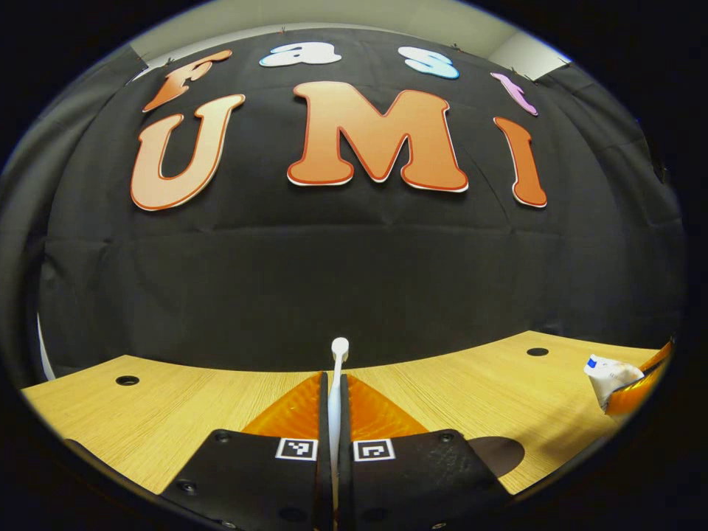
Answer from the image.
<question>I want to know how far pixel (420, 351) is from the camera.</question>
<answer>Pixel (420, 351) sits about 487 mm away.</answer>
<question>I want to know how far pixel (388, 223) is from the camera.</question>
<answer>Pixel (388, 223) sits about 454 mm away.</answer>
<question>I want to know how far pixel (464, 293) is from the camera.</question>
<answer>Pixel (464, 293) sits about 500 mm away.</answer>
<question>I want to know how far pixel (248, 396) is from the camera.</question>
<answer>Pixel (248, 396) sits about 314 mm away.</answer>
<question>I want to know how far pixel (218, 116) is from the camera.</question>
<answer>Pixel (218, 116) sits about 376 mm away.</answer>
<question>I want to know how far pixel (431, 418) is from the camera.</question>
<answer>Pixel (431, 418) sits about 261 mm away.</answer>
